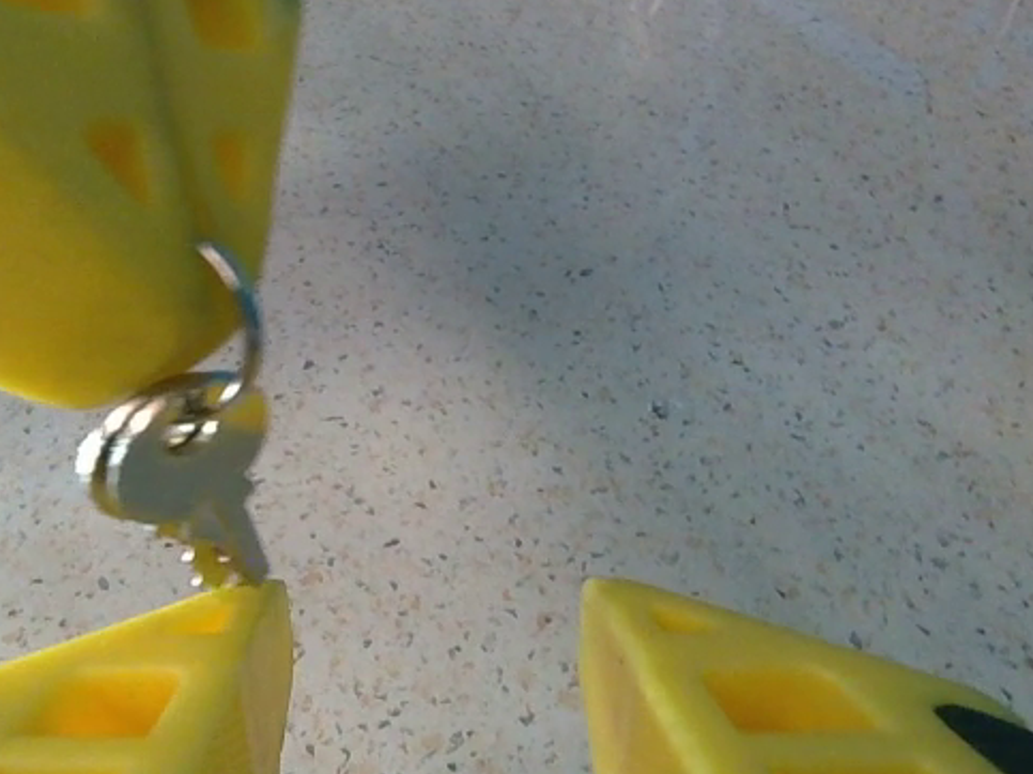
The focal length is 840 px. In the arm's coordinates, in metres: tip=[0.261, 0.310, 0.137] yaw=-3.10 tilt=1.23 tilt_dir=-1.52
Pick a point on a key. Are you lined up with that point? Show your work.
Key: at (204, 505)
Where the gripper would land if it went straight down: below the image
Error right in the image: about -0.017 m
Error up in the image: about -0.003 m
Image right, in the arm's axes = (cos(yaw), sin(yaw)) = (cos(-3.10), sin(-3.10)) = (-0.999, -0.042)
Image up, in the arm's axes = (-sin(yaw), cos(yaw)) = (0.042, -0.999)
Move = error right * image right + error up * image up = -0.017 * (-0.999, -0.042) + (-0.003) * (0.042, -0.999) = (0.017, 0.004) m
Goal = tip + move = (0.261, 0.310) + (0.017, 0.004) = (0.278, 0.314) m
Length of the move = sqrt(0.017^2 + 0.004^2) = 0.017 m
Lined up (within 0.02 m)? 0.017 < 0.02, so yes
